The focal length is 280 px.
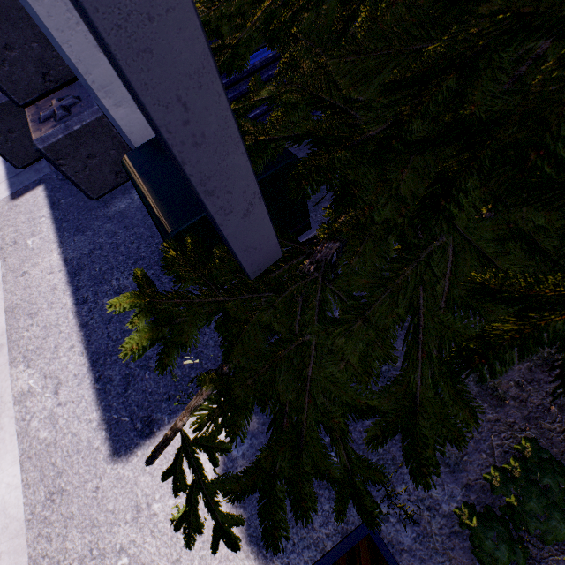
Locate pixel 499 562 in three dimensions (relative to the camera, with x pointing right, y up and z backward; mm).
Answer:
(1340, -1733, -1747)

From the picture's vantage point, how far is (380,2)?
129cm

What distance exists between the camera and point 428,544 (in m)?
2.01

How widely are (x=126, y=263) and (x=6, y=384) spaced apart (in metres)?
1.91

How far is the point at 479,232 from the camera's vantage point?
3.71 feet

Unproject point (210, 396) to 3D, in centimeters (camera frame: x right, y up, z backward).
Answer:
(-26, -41, -101)

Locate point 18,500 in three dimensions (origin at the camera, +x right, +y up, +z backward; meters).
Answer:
(-2.50, -2.06, -2.68)

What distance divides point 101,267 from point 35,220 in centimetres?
193

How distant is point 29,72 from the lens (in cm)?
363

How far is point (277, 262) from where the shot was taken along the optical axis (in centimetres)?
121

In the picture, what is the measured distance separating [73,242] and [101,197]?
0.87m

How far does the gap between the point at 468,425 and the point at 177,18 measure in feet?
4.88

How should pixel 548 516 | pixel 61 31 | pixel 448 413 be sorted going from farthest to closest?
pixel 61 31 > pixel 548 516 > pixel 448 413

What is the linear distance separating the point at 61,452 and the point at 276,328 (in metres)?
3.02

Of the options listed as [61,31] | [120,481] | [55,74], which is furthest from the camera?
[55,74]

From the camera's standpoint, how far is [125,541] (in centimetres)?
230

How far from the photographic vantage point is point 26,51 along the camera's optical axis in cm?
350

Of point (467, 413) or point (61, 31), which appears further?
point (61, 31)

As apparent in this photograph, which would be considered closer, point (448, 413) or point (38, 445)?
point (448, 413)

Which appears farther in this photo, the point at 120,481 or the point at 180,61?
the point at 120,481

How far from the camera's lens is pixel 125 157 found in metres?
2.84

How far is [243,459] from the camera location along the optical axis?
2.40 metres

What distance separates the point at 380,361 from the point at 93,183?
457cm
